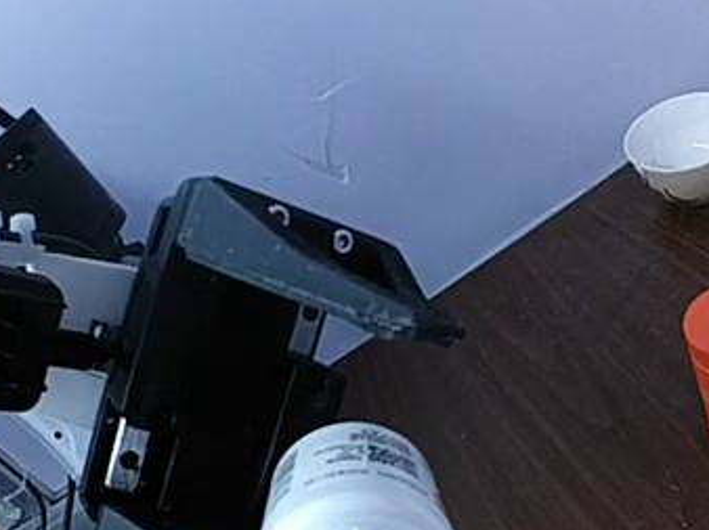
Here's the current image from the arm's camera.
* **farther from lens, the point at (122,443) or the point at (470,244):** The point at (470,244).
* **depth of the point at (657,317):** 52 cm.
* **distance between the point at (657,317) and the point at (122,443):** 45 cm.
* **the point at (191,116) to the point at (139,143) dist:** 5 cm.
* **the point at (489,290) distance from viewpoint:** 66 cm.
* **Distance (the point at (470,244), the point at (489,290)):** 10 cm.
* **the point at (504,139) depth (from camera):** 71 cm.
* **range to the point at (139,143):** 63 cm.
